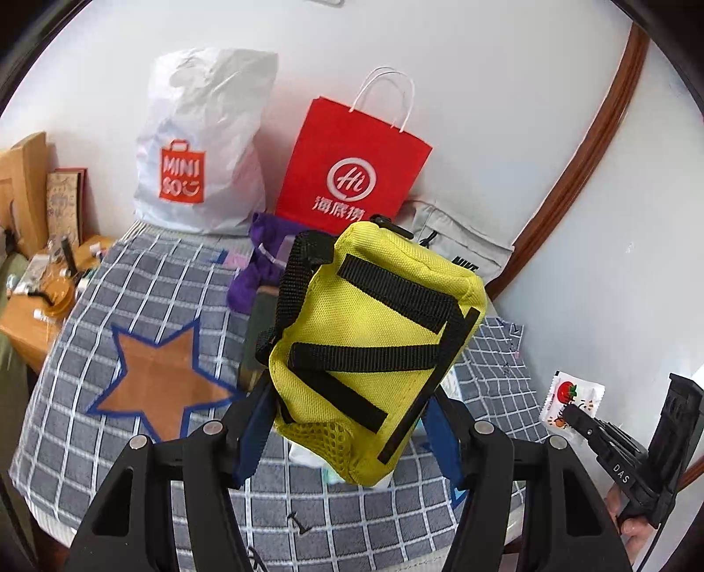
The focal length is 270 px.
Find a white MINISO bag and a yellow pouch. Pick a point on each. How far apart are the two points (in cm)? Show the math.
White MINISO bag: pixel (199, 171), depth ≈ 30.8 cm
Yellow pouch: pixel (375, 314), depth ≈ 9.6 cm
Offset across the image ≈ 29.4 cm
Depth offset = 30.8 - 9.6 = 21.2 cm
Straight-line distance = √(offset across the image² + depth offset²) = √(29.4² + 21.2²) = 36.2 cm
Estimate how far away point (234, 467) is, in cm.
6.0
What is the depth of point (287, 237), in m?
0.489
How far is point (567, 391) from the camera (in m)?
0.191
